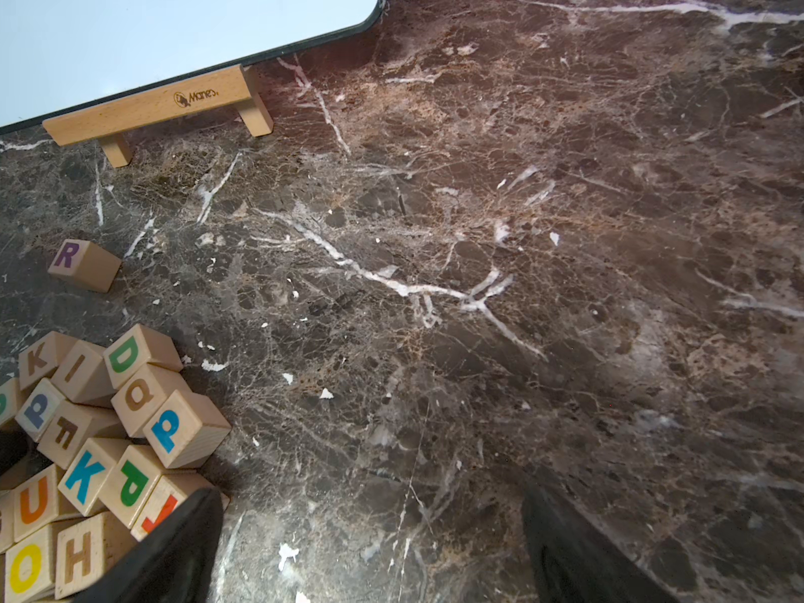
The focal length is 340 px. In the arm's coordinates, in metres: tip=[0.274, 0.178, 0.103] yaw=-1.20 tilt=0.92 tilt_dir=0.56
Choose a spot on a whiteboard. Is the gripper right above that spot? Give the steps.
Whiteboard: at (7, 64)
Going straight down, the gripper lands at: (410, 492)
Gap right in the picture ≈ -0.302 m
Gap up in the picture ≈ 0.286 m
Picture right, in the arm's axes = (cos(yaw), sin(yaw)) = (cos(-1.20), sin(-1.20)) = (0.362, -0.932)
Picture up, in the arm's axes = (-sin(yaw), cos(yaw)) = (0.932, 0.362)
Move = gap right · picture right + gap up · picture up = -0.302 · (0.362, -0.932) + 0.286 · (0.932, 0.362) = (0.157, 0.385) m
New position = tip + move = (0.274, 0.178) + (0.157, 0.385) = (0.431, 0.563) m
Distance to move = √(0.157² + 0.385²) = 0.416 m
Lined up (within 0.02 m)? 0.416 ≥ 0.02, so no
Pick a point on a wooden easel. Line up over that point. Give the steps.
Wooden easel: at (228, 86)
Going straight down, the gripper lands at: (410, 492)
Gap right in the picture ≈ -0.117 m
Gap up in the picture ≈ 0.250 m
Picture right, in the arm's axes = (cos(yaw), sin(yaw)) = (cos(-1.20), sin(-1.20)) = (0.362, -0.932)
Picture up, in the arm's axes = (-sin(yaw), cos(yaw)) = (0.932, 0.362)
Move = gap right · picture right + gap up · picture up = -0.117 · (0.362, -0.932) + 0.250 · (0.932, 0.362) = (0.191, 0.200) m
New position = tip + move = (0.274, 0.178) + (0.191, 0.200) = (0.465, 0.378) m
Distance to move = √(0.191² + 0.200²) = 0.277 m
Lined up to begin with (within 0.02 m)? 0.277 ≥ 0.02, so no
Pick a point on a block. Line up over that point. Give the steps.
Block: at (188, 428)
Going straight down, the gripper lands at: (410, 492)
Gap right in the picture ≈ -0.119 m
Gap up in the picture ≈ 0.028 m
Picture right, in the arm's axes = (cos(yaw), sin(yaw)) = (cos(-1.20), sin(-1.20)) = (0.362, -0.932)
Picture up, in the arm's axes = (-sin(yaw), cos(yaw)) = (0.932, 0.362)
Move = gap right · picture right + gap up · picture up = -0.119 · (0.362, -0.932) + 0.028 · (0.932, 0.362) = (-0.017, 0.121) m
New position = tip + move = (0.274, 0.178) + (-0.017, 0.121) = (0.257, 0.299) m
Distance to move = √((-0.017)² + 0.121²) = 0.122 m
Lined up to begin with (within 0.02 m)? 0.122 ≥ 0.02, so no
